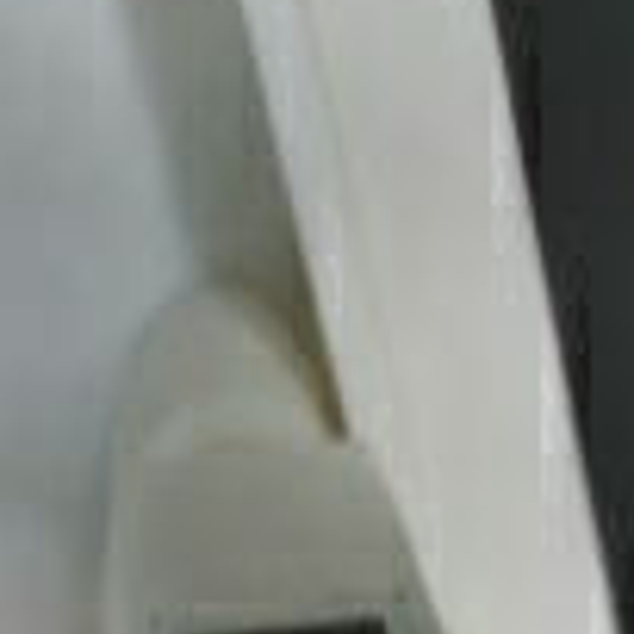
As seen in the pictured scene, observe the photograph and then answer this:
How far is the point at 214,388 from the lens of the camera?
11.5 cm

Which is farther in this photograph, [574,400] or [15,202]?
[574,400]

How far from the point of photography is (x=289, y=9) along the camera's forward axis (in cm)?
11.9

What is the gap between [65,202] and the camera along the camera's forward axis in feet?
0.468

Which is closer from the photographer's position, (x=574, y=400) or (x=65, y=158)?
(x=65, y=158)

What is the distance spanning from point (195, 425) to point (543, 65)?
0.069 m

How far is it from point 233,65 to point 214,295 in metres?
0.019

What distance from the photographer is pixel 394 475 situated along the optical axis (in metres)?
0.130

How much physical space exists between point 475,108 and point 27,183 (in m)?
0.064

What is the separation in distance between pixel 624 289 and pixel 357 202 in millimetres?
58

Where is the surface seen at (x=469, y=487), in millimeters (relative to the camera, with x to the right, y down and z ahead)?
(20, 13, 132)

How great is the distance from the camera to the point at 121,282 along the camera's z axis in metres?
0.146

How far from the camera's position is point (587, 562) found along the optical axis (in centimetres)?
13.6

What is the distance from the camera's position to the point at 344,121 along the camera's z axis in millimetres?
122

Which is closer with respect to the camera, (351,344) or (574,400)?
(351,344)

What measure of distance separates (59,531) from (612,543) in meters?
0.092

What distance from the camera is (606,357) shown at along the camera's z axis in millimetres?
161

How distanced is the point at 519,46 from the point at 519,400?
0.117 ft

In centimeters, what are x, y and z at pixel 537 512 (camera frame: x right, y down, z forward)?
(3.0, 1.5, 13.4)

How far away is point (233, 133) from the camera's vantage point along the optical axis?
0.474 feet

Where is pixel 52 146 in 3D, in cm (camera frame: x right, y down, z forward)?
(-3.8, -1.4, 14.1)
